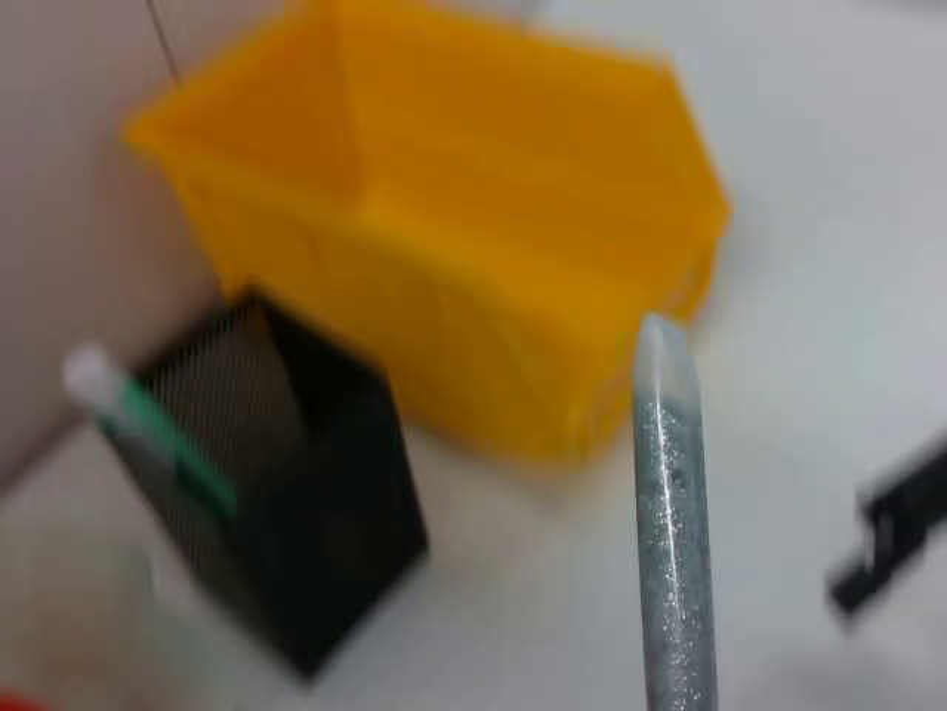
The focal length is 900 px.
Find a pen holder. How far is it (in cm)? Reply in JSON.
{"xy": [296, 504], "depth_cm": 28.9}
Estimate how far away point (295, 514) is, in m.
0.291
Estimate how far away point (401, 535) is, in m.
0.354
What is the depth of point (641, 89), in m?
0.378
